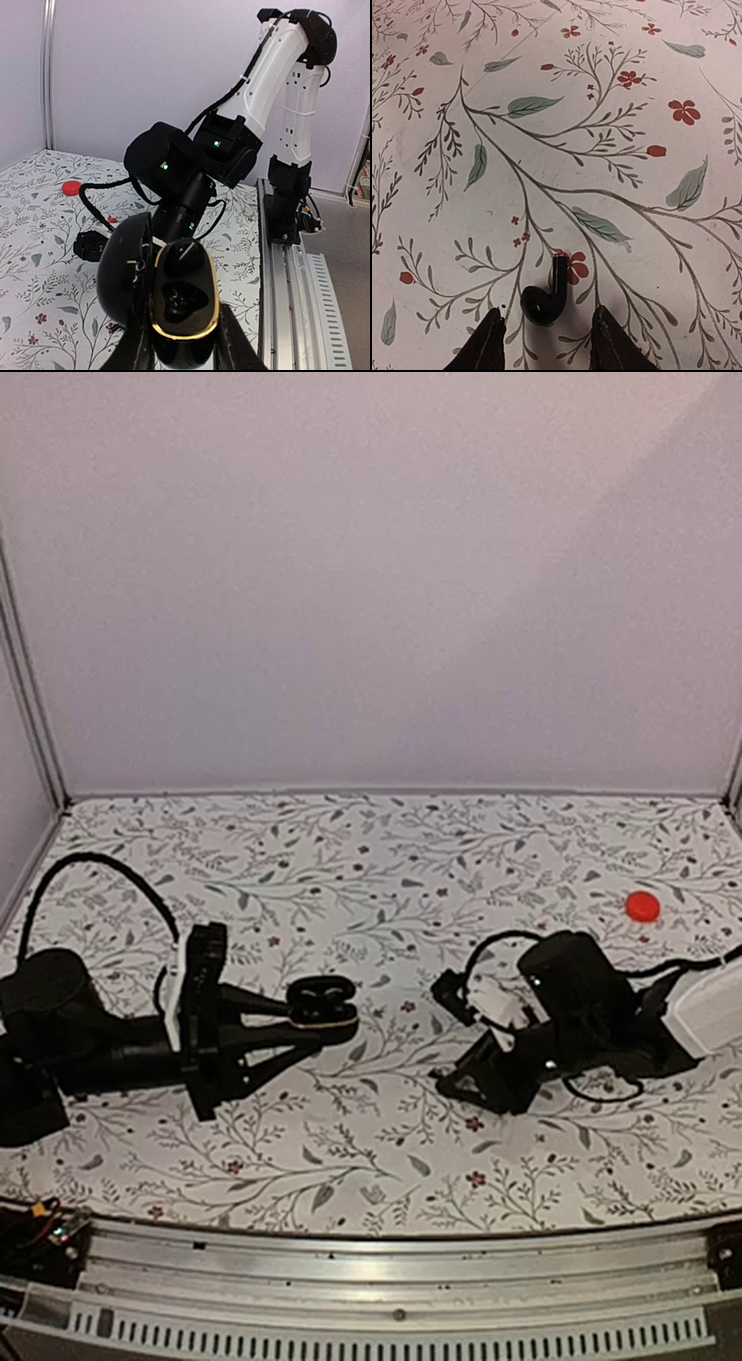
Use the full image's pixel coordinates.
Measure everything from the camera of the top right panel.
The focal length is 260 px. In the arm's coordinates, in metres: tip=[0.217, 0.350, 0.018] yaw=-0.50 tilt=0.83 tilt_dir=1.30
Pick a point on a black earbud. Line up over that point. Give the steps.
Black earbud: at (546, 299)
Going straight down, the gripper lands at: (551, 315)
Error right in the picture ≈ -0.002 m
Error up in the picture ≈ 0.007 m
Picture right, in the arm's axes = (cos(yaw), sin(yaw)) = (cos(-0.50), sin(-0.50)) = (0.878, -0.479)
Picture up, in the arm's axes = (-sin(yaw), cos(yaw)) = (0.479, 0.878)
Move = error right * picture right + error up * picture up = -0.002 * (0.878, -0.479) + 0.007 * (0.479, 0.878) = (0.002, 0.007) m
New position = tip + move = (0.217, 0.350) + (0.002, 0.007) = (0.219, 0.357) m
Length of the move = sqrt(0.002^2 + 0.007^2) = 0.007 m
Already lined up (within 0.02 m)? 0.007 < 0.02, so yes
